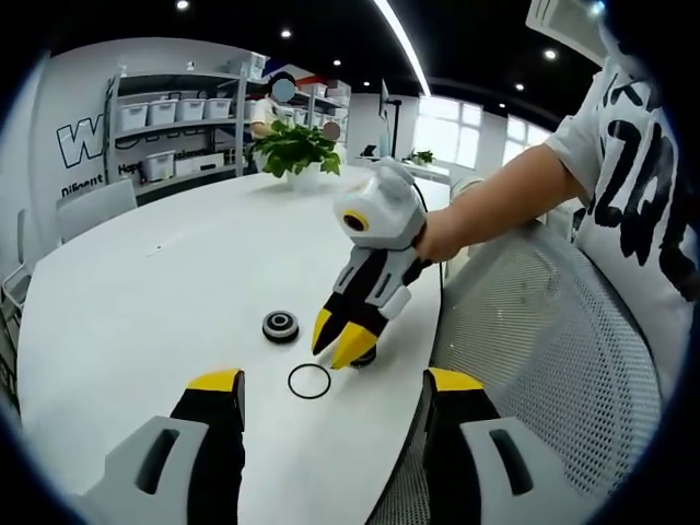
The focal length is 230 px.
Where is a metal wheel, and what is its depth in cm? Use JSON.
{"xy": [281, 326], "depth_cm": 25.1}
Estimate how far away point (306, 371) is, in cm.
22.4
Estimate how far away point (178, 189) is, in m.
2.027
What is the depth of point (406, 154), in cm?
477.8
